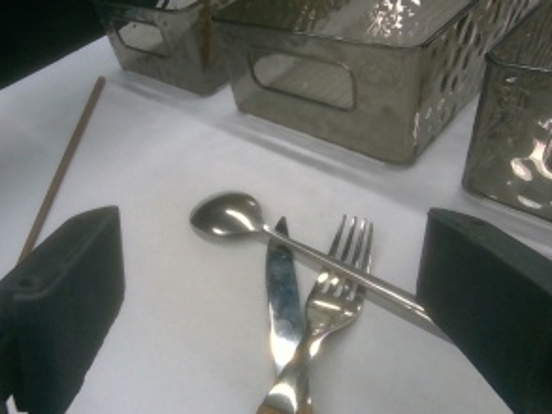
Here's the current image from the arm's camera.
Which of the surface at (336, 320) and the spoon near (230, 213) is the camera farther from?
spoon near (230, 213)
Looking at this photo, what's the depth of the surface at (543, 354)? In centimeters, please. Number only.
7.2
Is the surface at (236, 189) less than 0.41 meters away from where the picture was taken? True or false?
true
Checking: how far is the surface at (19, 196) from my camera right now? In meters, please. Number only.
0.294
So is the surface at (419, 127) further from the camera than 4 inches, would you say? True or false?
true
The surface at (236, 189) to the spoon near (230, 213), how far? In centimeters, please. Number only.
2.3
